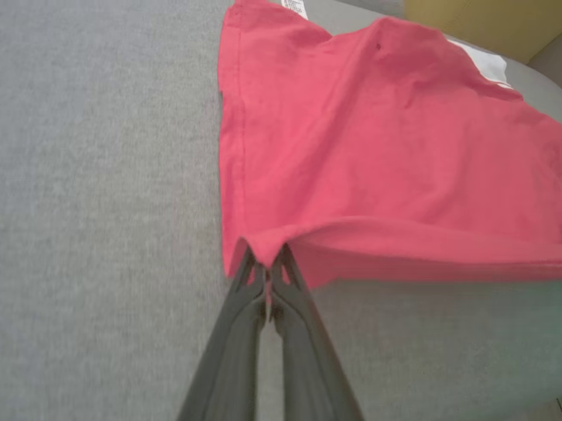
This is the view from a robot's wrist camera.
From this vantage point, how far off is the point at (357, 371)?
approx. 17.1 cm
Give me the depth of the point at (510, 192).
approx. 26.5 cm
What distance separates the point at (510, 192) from the point at (91, 138)?
approx. 33.9 cm
